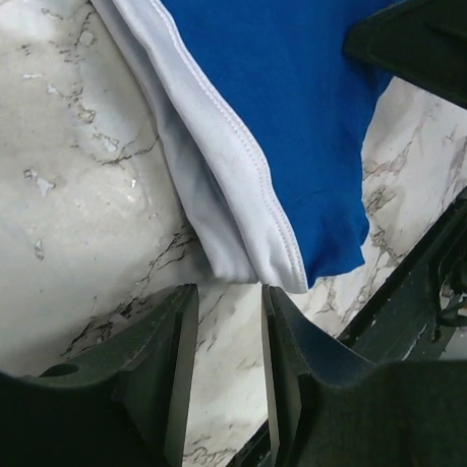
The straight-line distance between the gripper tips and the blue cloth @ x=269, y=52 is 3.8 inches.
The approach-axis offset between the TCP and the fabric @ x=261, y=107 is 2.3 inches.
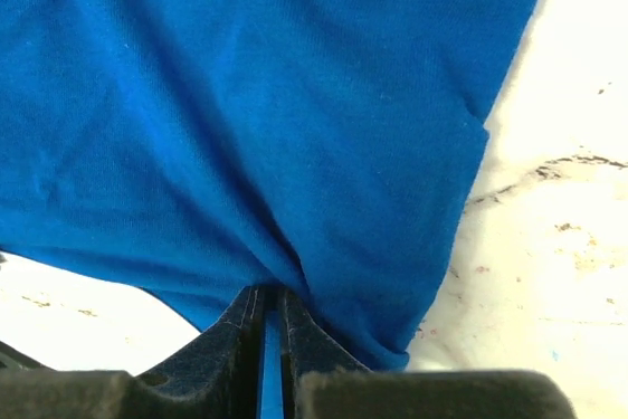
The straight-line distance between the gripper tips and the blue cloth @ x=186, y=135 is 2.4 inches.
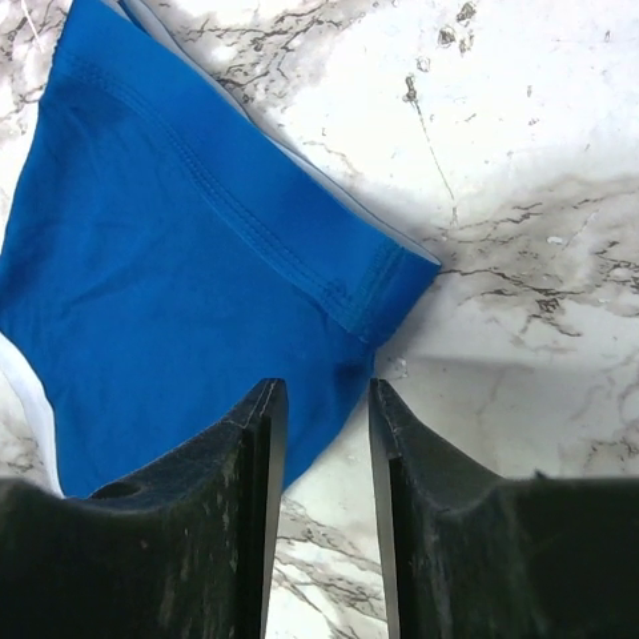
The straight-line distance between the gripper tips and the blue cloth @ x=176, y=266 is 3.6 inches.
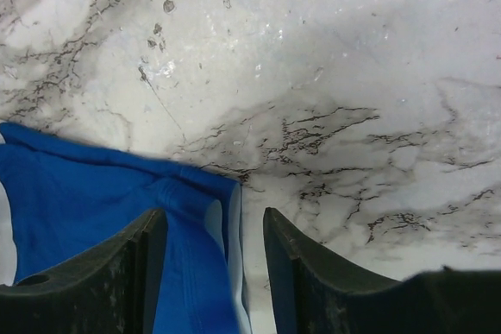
The straight-line distance between the gripper tips and the fabric @ x=59, y=195 is 5.0 inches.
